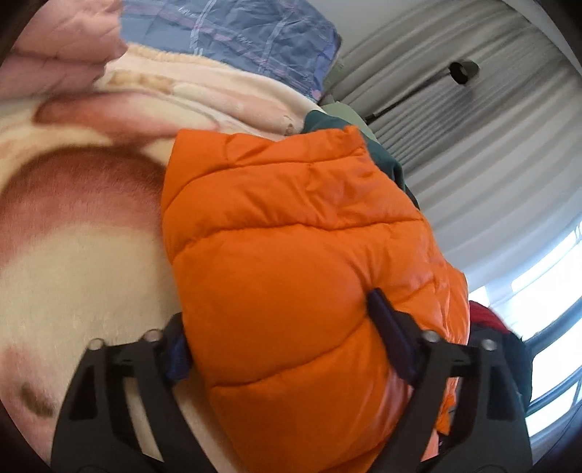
**How far into the scene is the point at (x=259, y=356), counting from the camera, in m?**
0.074

**Report the depth value at the point at (x=131, y=200). Use m.**
0.104

**What is the depth value of the folded orange puffer jacket @ (x=291, y=262), in m?**
0.090

